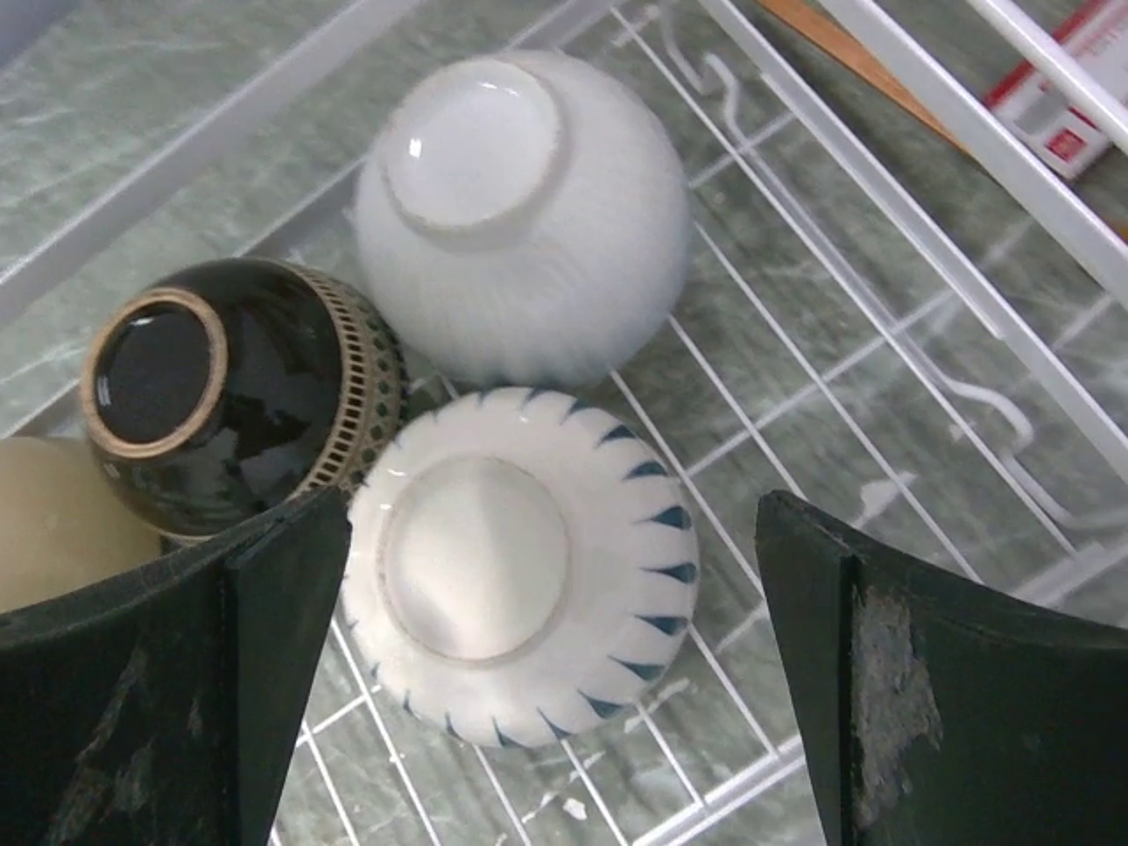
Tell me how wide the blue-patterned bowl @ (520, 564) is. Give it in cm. 9.9cm
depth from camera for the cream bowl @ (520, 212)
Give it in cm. 18.8cm
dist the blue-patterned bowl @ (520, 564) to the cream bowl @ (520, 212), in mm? 95mm
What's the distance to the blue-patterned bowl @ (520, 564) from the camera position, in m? 0.183m
